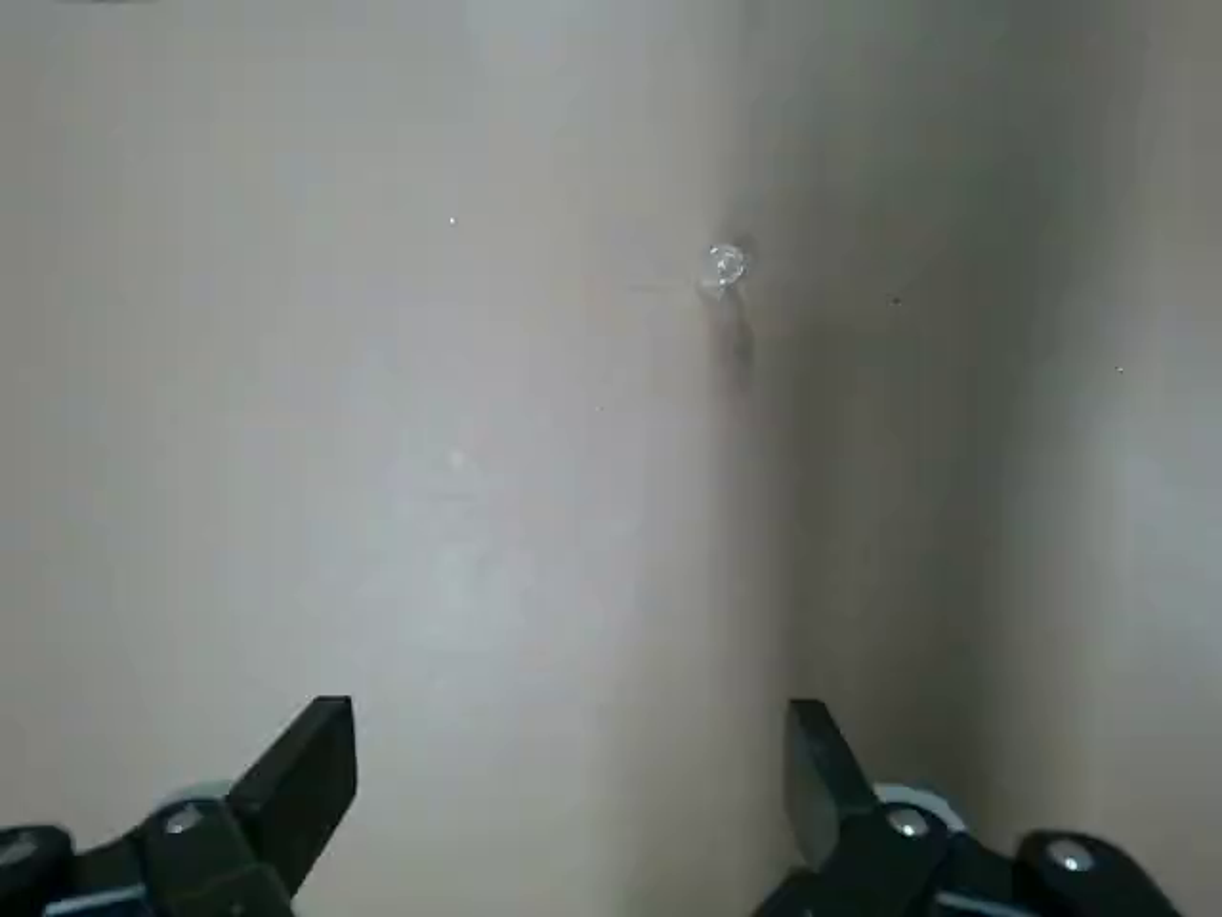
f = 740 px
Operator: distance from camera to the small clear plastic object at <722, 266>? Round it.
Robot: about 0.54 metres
